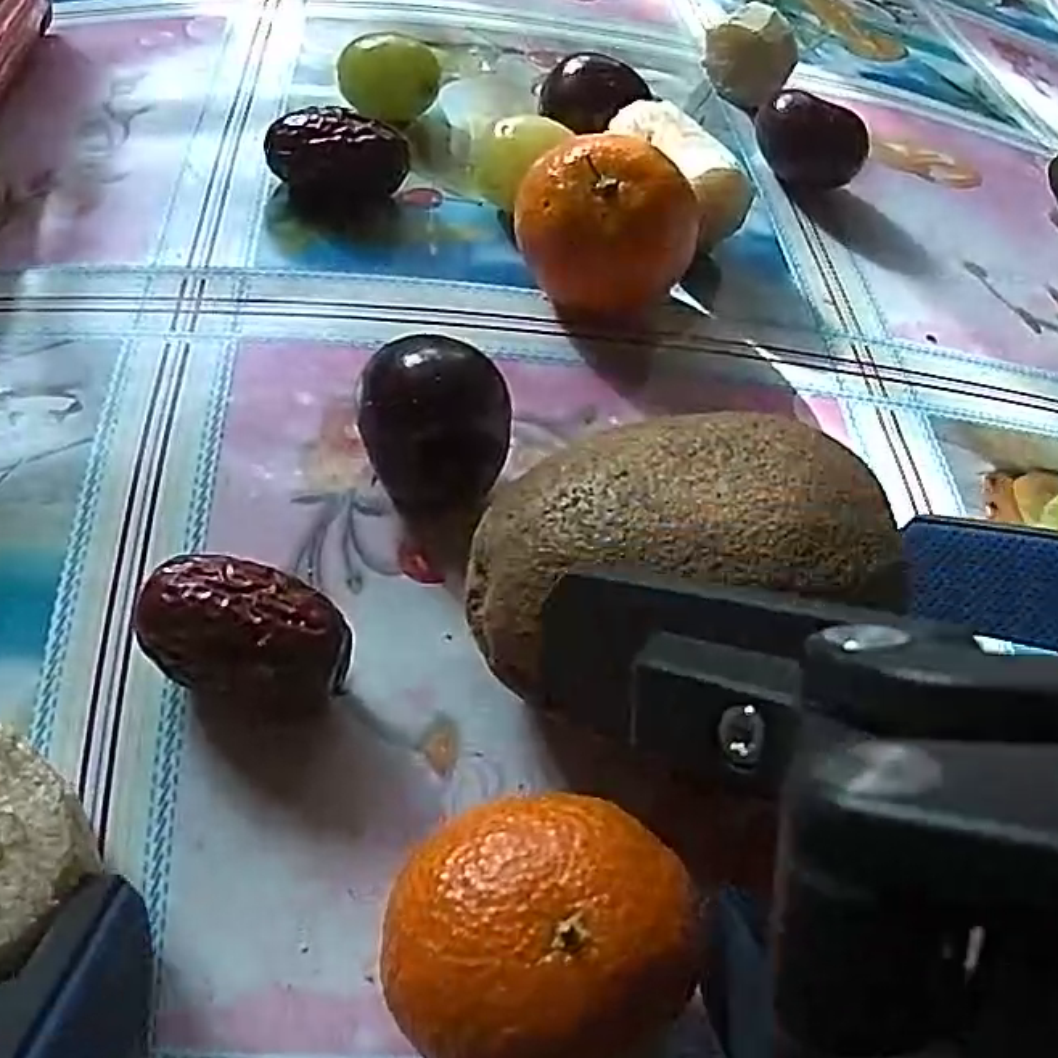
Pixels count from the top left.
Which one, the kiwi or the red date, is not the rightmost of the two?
the red date
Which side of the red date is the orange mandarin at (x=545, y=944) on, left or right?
right
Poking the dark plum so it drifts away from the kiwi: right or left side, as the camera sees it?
right
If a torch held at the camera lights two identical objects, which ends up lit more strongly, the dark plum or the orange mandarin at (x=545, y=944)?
the orange mandarin
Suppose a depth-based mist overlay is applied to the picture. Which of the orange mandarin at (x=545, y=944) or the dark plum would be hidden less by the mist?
the orange mandarin
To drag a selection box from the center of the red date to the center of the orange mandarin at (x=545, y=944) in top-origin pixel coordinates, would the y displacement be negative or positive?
positive
